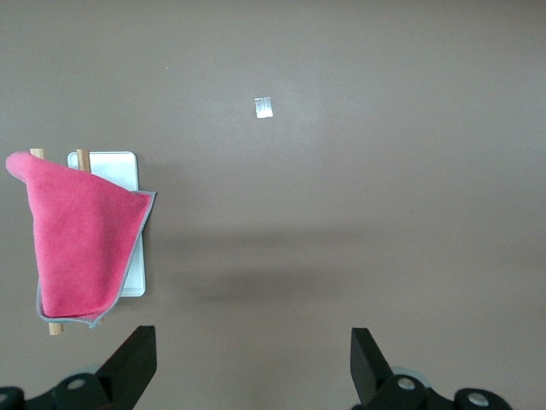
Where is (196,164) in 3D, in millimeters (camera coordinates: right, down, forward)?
(-128, -72, 537)

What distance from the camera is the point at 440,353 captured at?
588 millimetres

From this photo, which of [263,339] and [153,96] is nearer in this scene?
[153,96]

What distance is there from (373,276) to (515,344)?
0.294 meters

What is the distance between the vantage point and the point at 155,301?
566 mm

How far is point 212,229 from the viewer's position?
0.551m

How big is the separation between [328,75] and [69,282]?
47.7cm

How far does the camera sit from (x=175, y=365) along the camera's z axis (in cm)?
58.1

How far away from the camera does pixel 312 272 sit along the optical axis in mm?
564

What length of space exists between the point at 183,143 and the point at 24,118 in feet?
0.839

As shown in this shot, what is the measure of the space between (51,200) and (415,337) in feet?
1.984

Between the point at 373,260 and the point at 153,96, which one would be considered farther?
the point at 373,260

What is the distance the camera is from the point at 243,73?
0.519 metres

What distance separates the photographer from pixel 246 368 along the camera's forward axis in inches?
23.01

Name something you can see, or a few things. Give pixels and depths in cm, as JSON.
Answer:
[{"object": "cloth", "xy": [82, 243], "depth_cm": 43.4}]

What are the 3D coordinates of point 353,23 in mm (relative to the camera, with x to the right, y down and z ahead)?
(122, -289, 512)

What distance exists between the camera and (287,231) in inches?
21.80

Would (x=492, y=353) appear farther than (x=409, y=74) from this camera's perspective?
Yes
